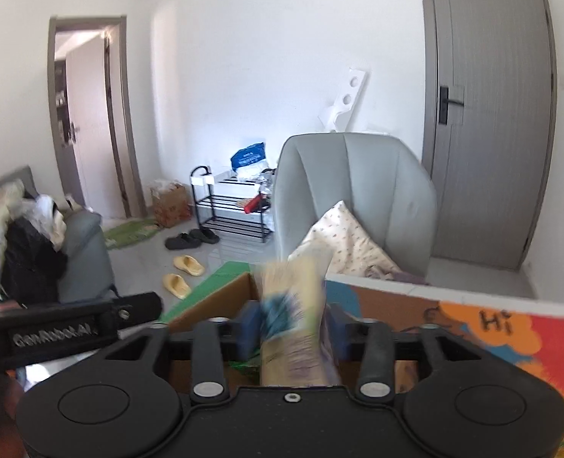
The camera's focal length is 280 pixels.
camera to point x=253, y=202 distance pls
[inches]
Looking through the camera, point x=253, y=202 is about 75.6 in away.
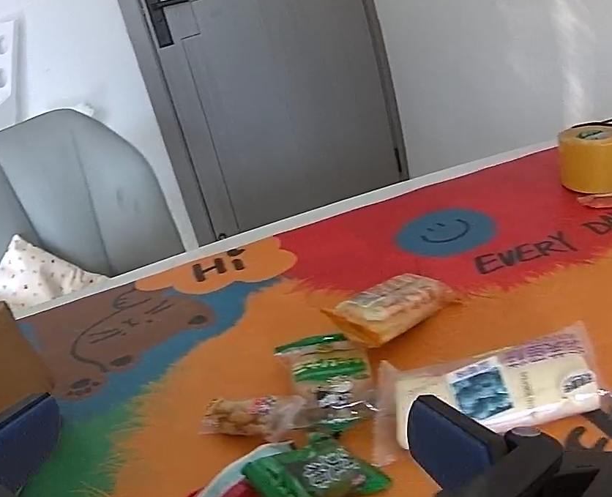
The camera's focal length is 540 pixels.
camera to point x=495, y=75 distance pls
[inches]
Looking through the camera, point x=495, y=75 is about 50.2 in away.
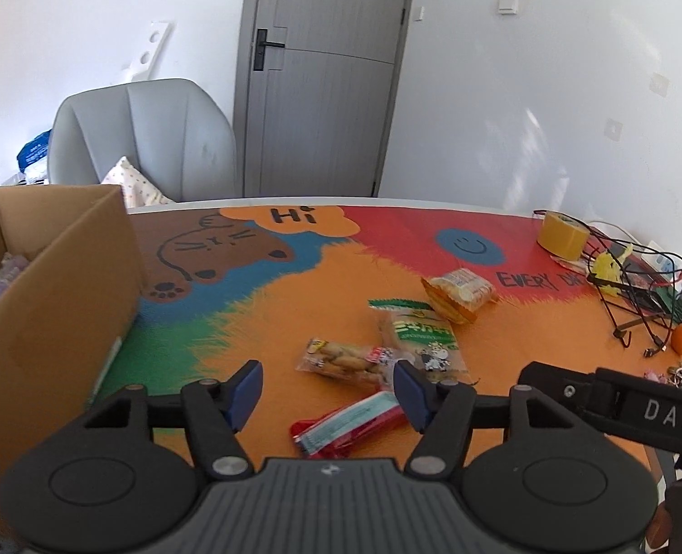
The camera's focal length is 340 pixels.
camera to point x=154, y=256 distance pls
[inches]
Looking through the camera, point x=154, y=256 is about 11.3 in away.
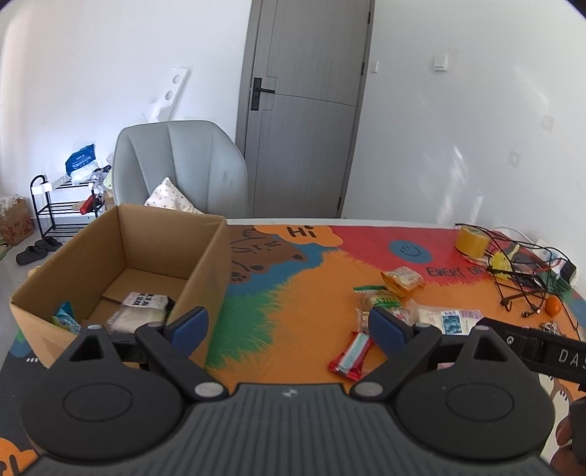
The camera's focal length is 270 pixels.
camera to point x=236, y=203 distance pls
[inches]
Looking through the camera, point x=236, y=203 is about 36.1 in away.
